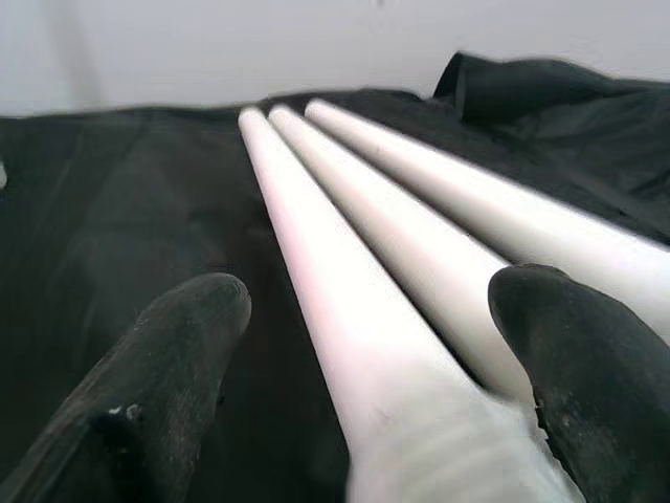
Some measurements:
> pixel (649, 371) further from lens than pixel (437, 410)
no
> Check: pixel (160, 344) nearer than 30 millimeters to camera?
no
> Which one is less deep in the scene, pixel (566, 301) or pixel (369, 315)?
pixel (566, 301)
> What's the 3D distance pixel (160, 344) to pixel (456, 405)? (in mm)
58 millimeters
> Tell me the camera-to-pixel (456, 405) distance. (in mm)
86 millimeters
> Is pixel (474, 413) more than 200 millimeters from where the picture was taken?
no
